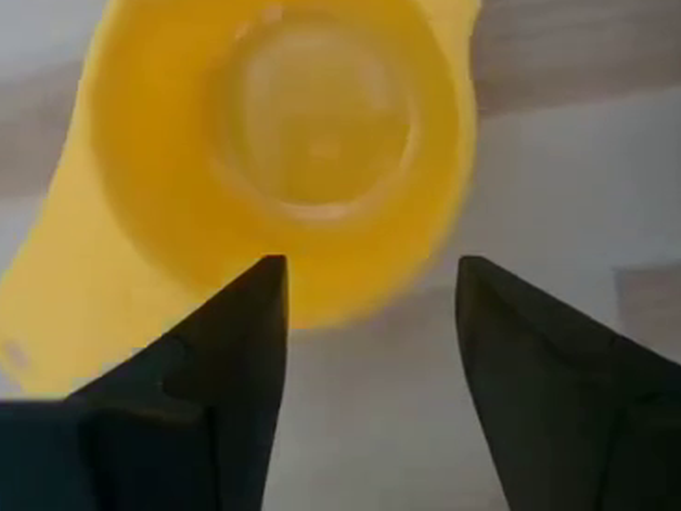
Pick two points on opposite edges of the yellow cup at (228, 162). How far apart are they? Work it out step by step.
Physical span ≈ 8.2 cm
Edges: (75, 106), (440, 241)
Span in pixels = √((440 − 75)² + (241 − 106)²) = 389 px
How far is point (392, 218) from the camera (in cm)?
15.3
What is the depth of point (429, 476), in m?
0.18
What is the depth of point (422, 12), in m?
0.13
